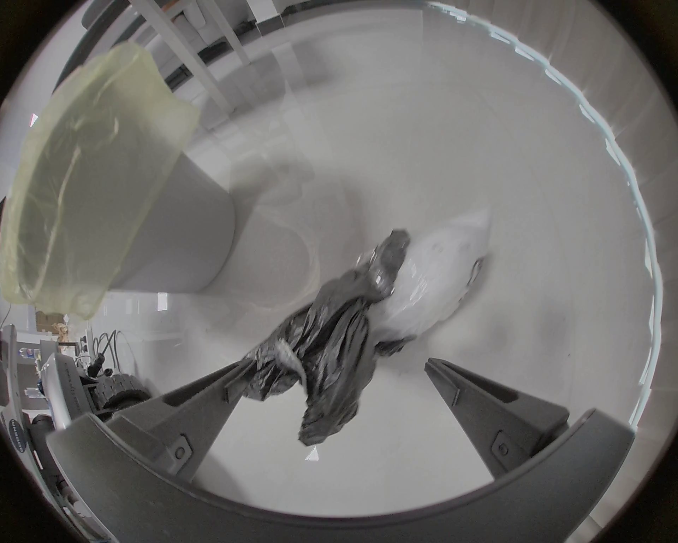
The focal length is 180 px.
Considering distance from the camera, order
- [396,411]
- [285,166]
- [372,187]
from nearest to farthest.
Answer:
[396,411] < [372,187] < [285,166]

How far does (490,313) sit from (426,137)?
245 mm

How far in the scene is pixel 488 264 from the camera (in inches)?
6.80

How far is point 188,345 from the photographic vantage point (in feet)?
0.748

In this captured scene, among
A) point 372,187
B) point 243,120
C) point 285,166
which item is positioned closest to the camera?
point 372,187

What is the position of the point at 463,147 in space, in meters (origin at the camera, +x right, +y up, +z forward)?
(0.178, 0.177, 0.197)

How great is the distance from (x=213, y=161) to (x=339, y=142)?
254 millimetres

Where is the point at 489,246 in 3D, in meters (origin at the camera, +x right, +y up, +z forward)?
(0.176, 0.030, 0.175)

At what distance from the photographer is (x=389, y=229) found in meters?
0.200

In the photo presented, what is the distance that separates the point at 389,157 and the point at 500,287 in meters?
0.212

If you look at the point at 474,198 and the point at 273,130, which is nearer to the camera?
the point at 474,198

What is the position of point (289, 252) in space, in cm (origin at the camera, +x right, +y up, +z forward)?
(-5.9, 2.3, 21.8)

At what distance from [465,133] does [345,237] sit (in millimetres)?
250

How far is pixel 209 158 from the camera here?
290 mm

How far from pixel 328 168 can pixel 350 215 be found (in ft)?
0.264

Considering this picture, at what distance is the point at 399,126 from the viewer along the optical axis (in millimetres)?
220

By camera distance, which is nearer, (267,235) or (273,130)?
(267,235)

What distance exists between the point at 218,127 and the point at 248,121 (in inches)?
4.18

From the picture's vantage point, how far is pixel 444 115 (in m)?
0.210

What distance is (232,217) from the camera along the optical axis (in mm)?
238

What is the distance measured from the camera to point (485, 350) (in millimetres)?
159

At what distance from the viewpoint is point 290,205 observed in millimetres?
229
